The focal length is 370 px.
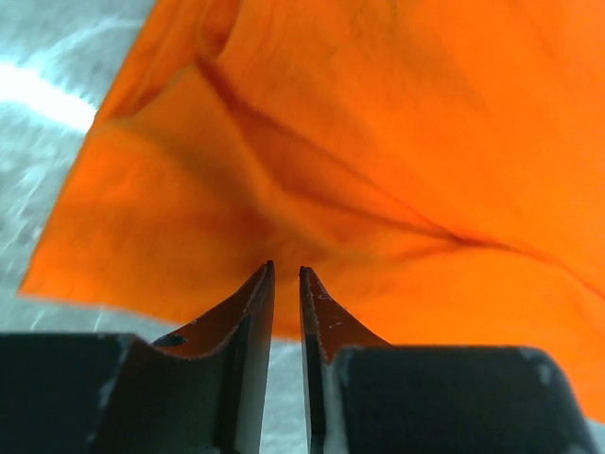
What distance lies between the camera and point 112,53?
0.11 meters

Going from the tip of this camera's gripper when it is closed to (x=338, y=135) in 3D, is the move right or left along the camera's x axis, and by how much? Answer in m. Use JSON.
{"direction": "right", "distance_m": 0.020}

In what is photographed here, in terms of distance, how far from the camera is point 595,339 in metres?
0.29

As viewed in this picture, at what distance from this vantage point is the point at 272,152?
139mm

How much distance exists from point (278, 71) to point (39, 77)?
71mm

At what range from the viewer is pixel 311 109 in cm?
13.1

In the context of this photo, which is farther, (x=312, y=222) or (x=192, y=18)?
(x=312, y=222)

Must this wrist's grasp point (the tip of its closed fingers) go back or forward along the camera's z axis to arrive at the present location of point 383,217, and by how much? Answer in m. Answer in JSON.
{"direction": "forward", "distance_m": 0.020}

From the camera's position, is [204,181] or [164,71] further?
[204,181]

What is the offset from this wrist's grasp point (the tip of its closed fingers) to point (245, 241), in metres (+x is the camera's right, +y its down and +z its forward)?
(-0.017, -0.013, 0.006)

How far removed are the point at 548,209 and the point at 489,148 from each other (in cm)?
6.5

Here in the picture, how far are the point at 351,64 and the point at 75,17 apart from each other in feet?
0.28

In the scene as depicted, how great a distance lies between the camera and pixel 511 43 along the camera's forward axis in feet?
0.46

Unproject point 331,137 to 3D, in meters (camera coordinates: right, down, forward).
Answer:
(0.011, -0.034, 0.139)

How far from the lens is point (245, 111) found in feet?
0.42

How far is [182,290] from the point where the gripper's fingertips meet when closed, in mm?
45

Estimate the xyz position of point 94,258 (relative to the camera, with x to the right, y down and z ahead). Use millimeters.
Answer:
(-76, 11, 135)

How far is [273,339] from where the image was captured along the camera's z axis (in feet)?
0.64

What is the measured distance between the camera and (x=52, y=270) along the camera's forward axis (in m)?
0.13

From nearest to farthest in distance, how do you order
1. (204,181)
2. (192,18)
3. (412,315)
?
(192,18) → (204,181) → (412,315)

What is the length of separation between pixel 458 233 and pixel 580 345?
7.83 inches

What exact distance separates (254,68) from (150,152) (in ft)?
0.14

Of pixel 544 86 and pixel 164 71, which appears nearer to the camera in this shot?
pixel 164 71

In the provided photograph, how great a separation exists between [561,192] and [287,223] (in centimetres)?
15.0

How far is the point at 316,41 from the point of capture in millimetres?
120

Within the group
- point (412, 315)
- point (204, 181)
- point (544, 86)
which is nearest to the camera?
point (204, 181)

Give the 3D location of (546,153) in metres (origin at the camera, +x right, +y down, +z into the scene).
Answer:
(0.119, -0.037, 0.177)
